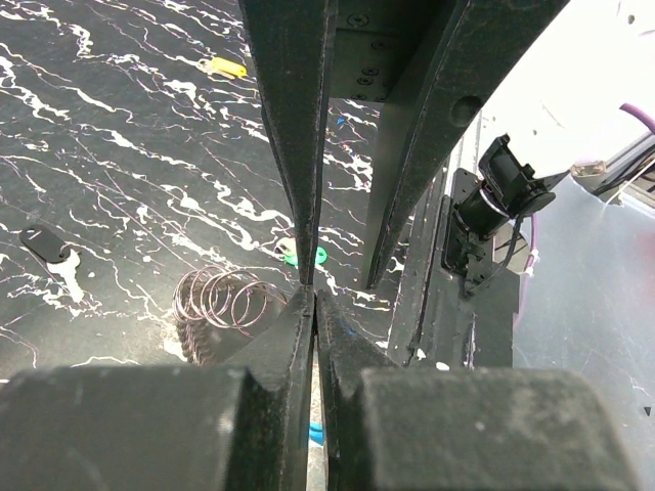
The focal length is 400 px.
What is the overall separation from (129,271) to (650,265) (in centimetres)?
79.7

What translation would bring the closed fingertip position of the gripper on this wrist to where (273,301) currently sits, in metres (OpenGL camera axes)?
(-0.042, -0.032, -0.234)

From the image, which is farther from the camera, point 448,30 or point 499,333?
point 499,333

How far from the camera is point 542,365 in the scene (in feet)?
1.572

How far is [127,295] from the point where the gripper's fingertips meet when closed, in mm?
274

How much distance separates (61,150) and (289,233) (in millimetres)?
253

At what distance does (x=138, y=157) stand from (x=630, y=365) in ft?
2.219

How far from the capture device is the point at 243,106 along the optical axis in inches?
21.28

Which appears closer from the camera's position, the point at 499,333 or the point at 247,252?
the point at 247,252

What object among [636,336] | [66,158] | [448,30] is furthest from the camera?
[636,336]

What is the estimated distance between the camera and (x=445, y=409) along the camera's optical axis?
0.105ft

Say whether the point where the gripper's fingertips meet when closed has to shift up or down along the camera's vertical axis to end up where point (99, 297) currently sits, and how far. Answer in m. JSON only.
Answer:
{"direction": "down", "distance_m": 0.025}

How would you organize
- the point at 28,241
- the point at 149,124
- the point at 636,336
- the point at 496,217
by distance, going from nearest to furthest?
the point at 28,241 → the point at 149,124 → the point at 496,217 → the point at 636,336

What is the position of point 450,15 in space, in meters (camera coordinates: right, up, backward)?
(0.030, 0.053, -0.090)

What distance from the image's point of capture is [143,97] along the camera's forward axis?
1.609 ft

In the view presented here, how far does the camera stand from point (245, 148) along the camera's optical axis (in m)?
0.502

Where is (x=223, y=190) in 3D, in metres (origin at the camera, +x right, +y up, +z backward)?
(-0.110, 0.066, -0.457)

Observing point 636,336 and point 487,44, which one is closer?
point 487,44

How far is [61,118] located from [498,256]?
566 mm

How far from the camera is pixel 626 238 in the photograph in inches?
27.19

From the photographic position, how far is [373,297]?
1.476 feet

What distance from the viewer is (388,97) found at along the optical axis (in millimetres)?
161

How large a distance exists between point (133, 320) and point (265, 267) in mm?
136

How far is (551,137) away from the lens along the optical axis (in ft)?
1.312

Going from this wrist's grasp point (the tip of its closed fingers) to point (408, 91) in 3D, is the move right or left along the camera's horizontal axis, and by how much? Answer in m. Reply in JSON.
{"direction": "right", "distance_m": 0.029}

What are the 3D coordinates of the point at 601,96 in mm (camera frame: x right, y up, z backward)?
(249, 135, -350)

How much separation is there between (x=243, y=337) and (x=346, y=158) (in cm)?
30.2
